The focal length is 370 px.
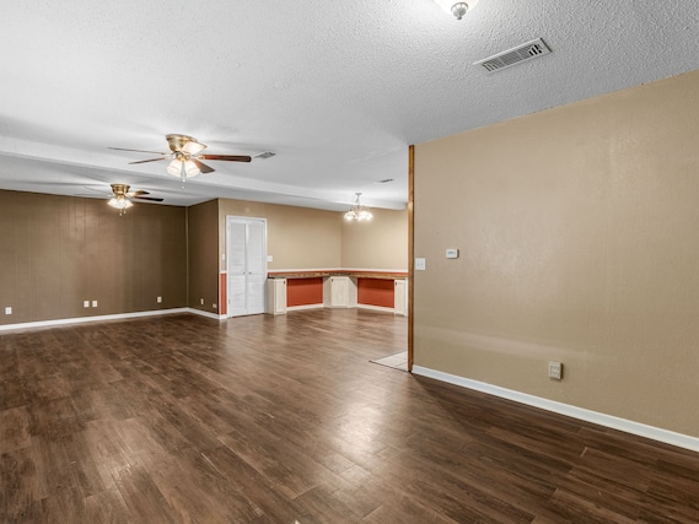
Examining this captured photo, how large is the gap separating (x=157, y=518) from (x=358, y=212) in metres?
6.74

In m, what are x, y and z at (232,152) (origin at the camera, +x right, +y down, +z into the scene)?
(-1.44, -1.35, 4.60)

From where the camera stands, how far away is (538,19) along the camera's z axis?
2002 millimetres

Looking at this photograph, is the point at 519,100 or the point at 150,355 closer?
the point at 519,100

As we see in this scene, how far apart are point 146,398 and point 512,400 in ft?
11.0

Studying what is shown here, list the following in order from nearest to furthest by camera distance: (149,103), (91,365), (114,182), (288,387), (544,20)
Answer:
(544,20) → (149,103) → (288,387) → (91,365) → (114,182)

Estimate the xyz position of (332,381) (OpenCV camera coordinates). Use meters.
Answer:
(-0.18, 1.25, 3.88)

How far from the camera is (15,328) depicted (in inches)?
259

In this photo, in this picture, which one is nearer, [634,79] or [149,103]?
[634,79]

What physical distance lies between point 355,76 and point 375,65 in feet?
0.68

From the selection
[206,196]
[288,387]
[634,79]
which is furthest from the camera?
[206,196]

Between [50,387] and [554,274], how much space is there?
4908 mm

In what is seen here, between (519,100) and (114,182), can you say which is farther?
(114,182)

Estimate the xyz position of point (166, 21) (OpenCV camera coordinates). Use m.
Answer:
(-1.01, -1.33, 2.06)

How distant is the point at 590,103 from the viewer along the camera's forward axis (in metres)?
2.95

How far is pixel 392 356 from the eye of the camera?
482cm

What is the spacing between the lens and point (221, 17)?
2030 millimetres

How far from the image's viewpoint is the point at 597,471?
2.25 m

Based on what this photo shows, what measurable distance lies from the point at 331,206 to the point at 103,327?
5.20 meters

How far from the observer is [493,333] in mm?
3519

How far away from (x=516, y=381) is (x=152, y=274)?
7644mm

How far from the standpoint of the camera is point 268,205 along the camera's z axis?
8454 mm

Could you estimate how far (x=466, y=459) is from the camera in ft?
7.84
